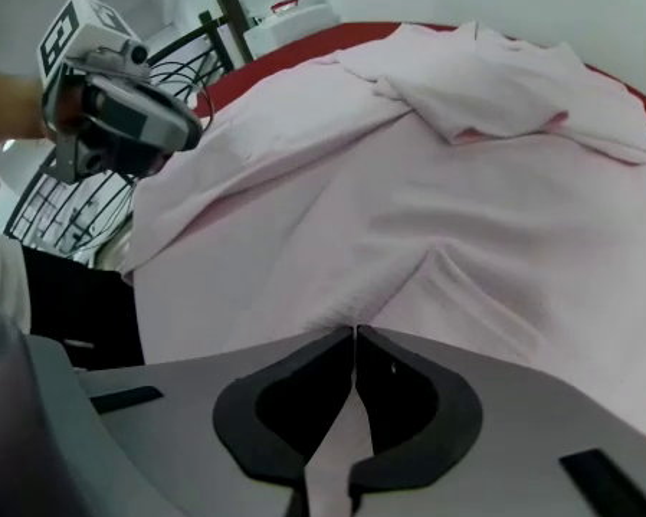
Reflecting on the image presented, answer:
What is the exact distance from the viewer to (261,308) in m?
0.140

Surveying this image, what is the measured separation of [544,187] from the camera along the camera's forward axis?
0.098 m

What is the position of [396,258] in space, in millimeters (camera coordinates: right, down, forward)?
(42, 1, 121)

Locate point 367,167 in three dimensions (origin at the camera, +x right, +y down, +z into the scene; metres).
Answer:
(0.035, -0.071, 0.158)

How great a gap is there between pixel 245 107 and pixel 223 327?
0.318 m

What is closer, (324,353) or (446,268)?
(324,353)

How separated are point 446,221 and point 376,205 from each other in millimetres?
48

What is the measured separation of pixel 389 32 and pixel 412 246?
1.962ft

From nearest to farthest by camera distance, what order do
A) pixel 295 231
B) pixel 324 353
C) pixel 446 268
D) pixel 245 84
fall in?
pixel 324 353 < pixel 446 268 < pixel 295 231 < pixel 245 84

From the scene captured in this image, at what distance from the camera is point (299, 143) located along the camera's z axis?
7.76 inches

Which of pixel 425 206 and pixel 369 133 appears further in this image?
pixel 369 133

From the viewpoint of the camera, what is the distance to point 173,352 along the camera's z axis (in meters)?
0.151

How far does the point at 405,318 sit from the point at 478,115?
0.588 feet

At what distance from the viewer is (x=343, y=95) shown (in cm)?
21.6

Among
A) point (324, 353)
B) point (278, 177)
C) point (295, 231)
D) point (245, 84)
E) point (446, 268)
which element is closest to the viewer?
point (324, 353)

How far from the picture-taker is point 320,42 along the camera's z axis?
423mm

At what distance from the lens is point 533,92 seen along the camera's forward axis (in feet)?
0.407

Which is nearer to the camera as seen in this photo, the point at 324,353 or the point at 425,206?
the point at 324,353

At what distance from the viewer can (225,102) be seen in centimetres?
35.7

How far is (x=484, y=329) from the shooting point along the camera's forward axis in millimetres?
91

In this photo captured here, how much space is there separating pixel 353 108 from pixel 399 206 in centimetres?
14.0

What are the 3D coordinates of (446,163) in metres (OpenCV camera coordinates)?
(0.090, -0.067, 0.132)

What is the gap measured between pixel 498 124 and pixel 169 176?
39.1 centimetres
